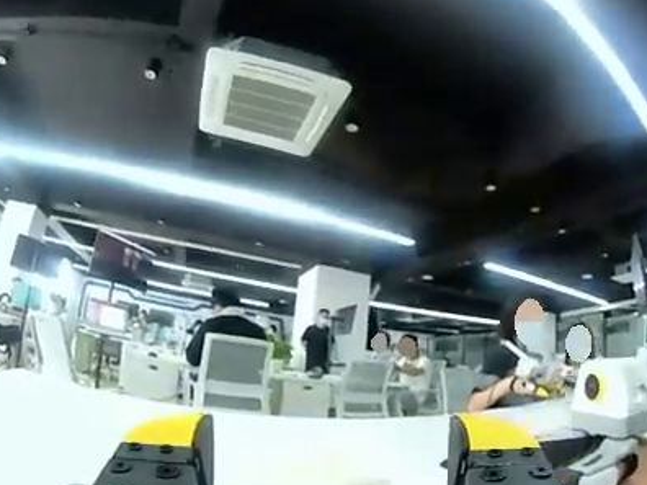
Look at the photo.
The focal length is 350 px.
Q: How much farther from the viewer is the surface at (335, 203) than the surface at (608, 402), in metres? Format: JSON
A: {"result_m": 3.89}
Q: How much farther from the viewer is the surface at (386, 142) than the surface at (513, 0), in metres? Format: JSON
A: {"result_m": 1.50}
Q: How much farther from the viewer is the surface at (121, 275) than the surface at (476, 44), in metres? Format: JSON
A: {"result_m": 0.82}
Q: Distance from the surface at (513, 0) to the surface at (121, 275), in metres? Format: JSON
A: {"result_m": 3.53}
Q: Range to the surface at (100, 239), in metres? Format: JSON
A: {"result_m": 2.45}
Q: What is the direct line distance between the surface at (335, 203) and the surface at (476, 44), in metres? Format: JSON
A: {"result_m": 2.52}
